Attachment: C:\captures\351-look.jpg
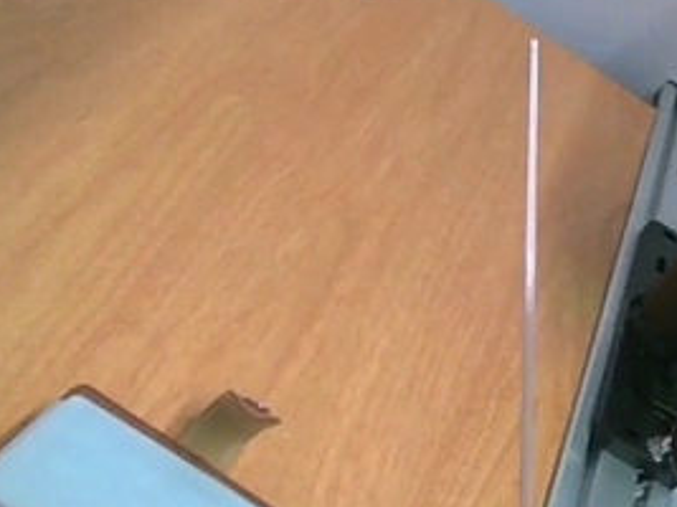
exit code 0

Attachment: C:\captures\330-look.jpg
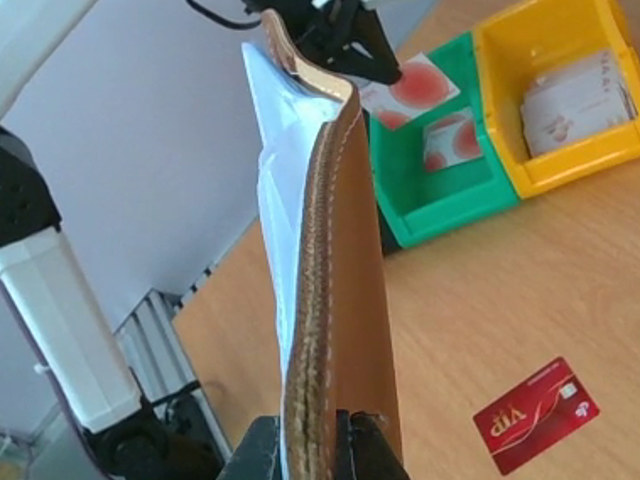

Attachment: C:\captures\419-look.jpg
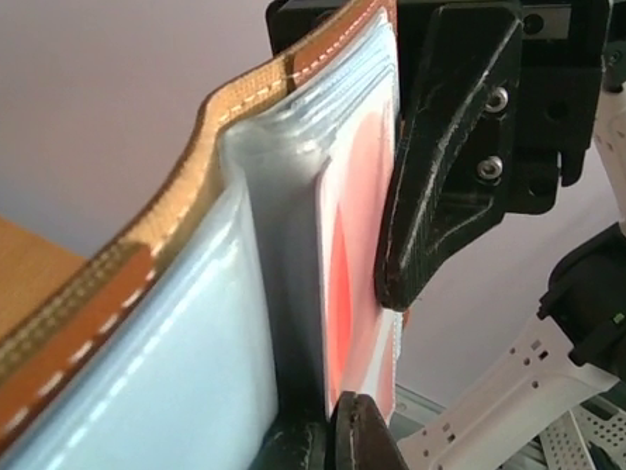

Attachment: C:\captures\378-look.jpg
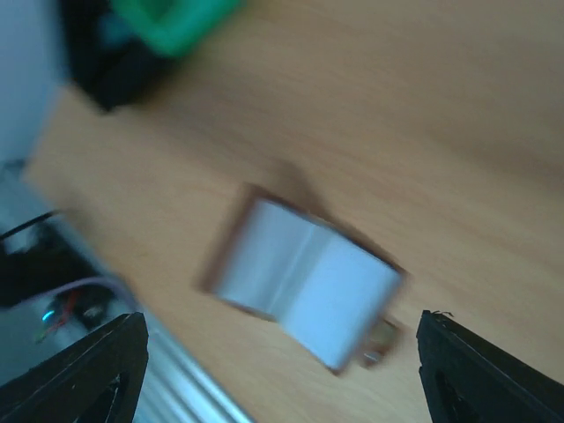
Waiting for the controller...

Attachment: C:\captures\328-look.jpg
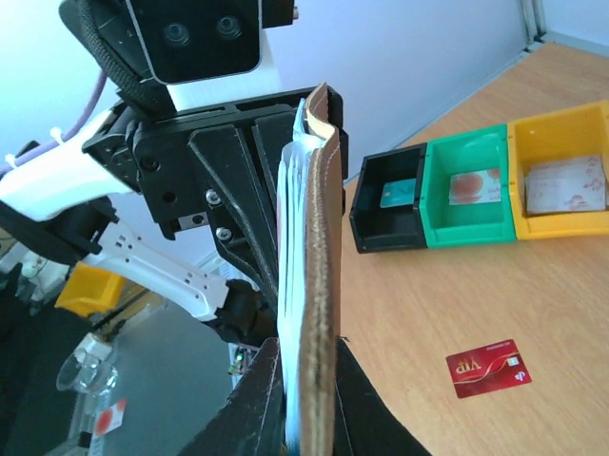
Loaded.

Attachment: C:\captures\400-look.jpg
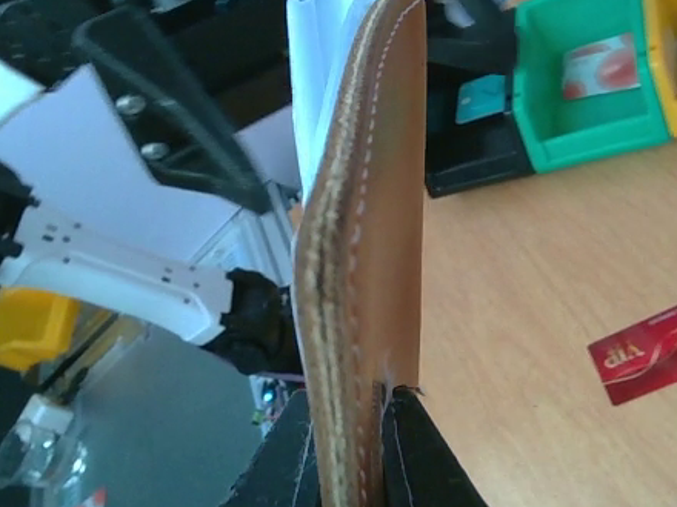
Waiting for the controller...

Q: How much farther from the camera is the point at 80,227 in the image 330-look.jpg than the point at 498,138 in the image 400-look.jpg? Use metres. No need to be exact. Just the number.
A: 0.21
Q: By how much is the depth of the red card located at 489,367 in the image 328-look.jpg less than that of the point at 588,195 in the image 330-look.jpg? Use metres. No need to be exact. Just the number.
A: 0.10
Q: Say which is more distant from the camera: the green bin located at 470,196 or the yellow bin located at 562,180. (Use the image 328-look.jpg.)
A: green bin
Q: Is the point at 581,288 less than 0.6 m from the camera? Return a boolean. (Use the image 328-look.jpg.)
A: True
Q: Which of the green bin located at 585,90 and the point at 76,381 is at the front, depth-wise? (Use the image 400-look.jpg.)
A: green bin located at 585,90
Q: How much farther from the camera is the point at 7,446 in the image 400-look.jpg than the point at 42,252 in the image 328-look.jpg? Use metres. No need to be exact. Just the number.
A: 0.45
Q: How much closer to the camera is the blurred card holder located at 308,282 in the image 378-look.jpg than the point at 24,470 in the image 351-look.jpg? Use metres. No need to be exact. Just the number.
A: 0.05
